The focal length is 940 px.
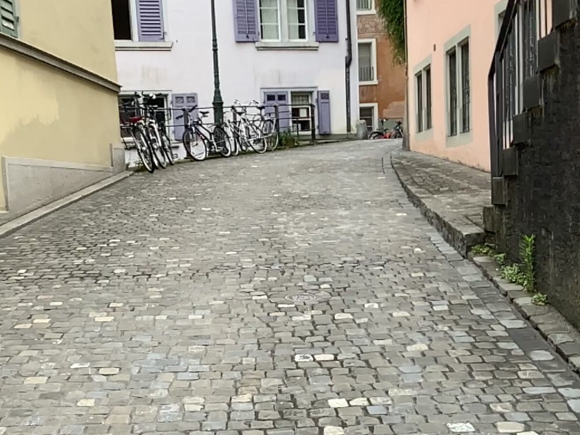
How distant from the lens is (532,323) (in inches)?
195

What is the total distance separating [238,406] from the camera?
12.6ft

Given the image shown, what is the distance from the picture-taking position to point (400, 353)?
4.52 meters

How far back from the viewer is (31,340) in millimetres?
4813

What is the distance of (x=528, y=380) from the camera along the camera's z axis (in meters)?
4.15

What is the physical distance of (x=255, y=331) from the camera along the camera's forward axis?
4.88m

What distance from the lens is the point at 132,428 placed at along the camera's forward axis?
3.63 meters

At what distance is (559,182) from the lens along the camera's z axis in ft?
15.9
